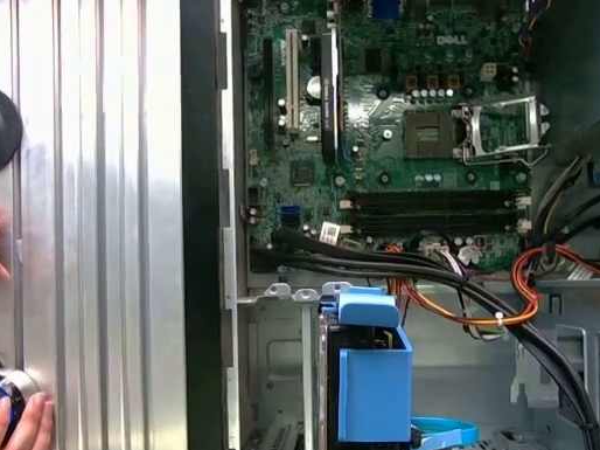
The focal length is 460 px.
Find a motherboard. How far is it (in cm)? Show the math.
Location: (395, 129)
Opposite edges: (246, 134), (542, 134)
Span in the image = 542 - 246 = 296 px
True span ≈ 24.8 cm
Distance from the camera = focal length * true span / span in the image = 460 * 24.8 / 296 = 38.5 cm
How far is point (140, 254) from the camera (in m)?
0.419
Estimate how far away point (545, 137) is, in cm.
38.0
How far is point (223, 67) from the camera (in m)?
0.249
